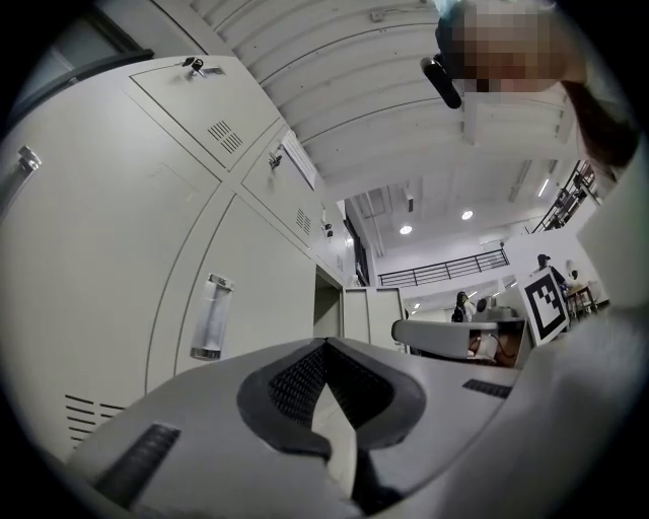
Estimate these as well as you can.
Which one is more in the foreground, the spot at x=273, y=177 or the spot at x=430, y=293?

The spot at x=273, y=177

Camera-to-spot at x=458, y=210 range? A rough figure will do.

Around 15 feet

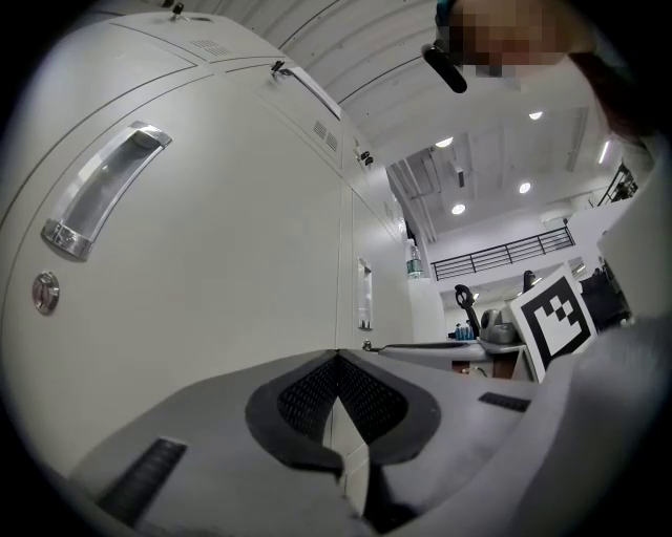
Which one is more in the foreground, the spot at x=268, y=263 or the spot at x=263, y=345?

The spot at x=263, y=345

